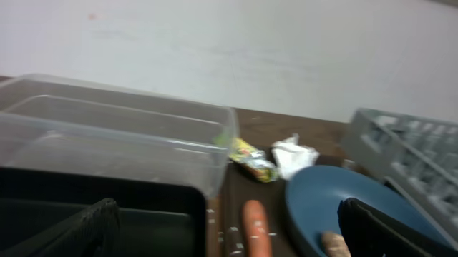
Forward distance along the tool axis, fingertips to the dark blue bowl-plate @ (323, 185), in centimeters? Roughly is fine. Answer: 22 cm.
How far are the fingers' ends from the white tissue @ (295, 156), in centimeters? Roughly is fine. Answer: 35 cm.
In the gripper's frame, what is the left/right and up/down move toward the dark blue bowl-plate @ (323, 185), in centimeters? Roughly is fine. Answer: 15 cm to the right and 17 cm down.
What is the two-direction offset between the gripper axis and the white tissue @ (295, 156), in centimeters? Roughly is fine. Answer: 12 cm to the right and 16 cm down.
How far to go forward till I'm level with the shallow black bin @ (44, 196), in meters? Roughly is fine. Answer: 0.13 m.
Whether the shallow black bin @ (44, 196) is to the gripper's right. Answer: No.
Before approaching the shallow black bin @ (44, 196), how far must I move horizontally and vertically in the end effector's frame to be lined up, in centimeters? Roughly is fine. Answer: 22 cm to the left and 12 cm down.
